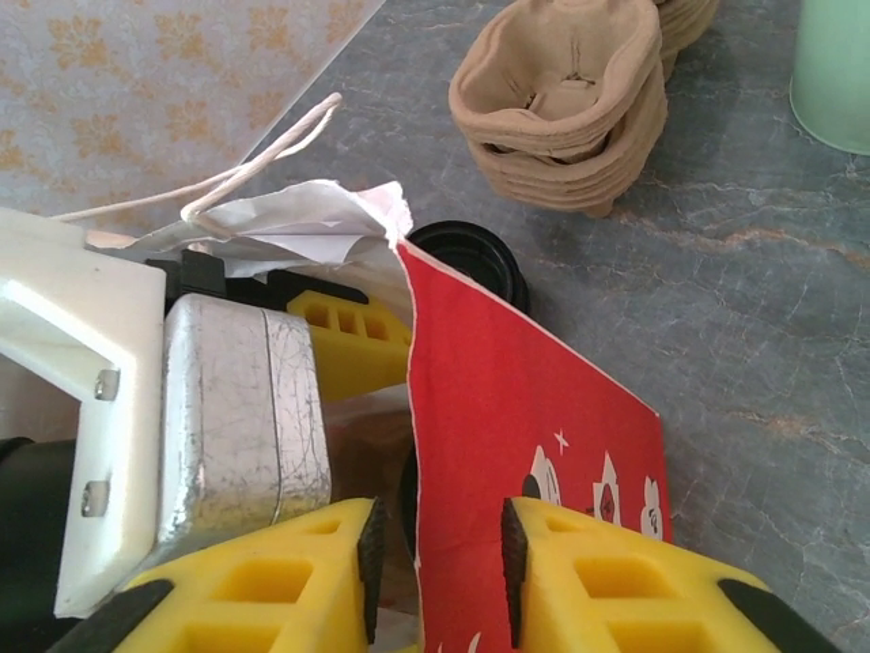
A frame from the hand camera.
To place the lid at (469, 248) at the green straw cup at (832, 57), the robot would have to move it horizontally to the right in the image.
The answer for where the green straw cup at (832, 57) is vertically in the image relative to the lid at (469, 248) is up.
